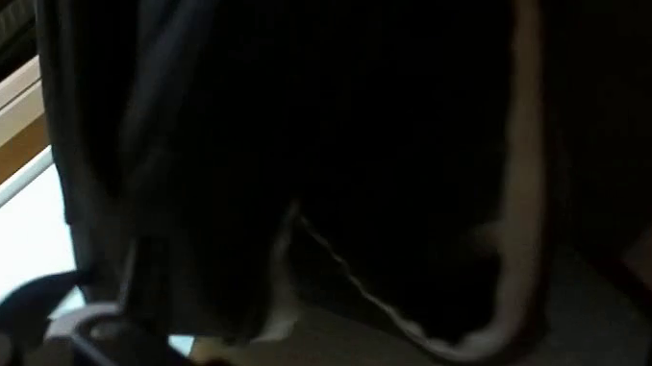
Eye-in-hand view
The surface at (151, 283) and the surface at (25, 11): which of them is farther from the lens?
The surface at (25, 11).
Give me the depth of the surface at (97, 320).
11.1 cm.
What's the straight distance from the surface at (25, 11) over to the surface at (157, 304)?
247.9 cm.
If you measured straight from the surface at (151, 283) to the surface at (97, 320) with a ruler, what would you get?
1.9 cm.
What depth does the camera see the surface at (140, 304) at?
12.4 cm.
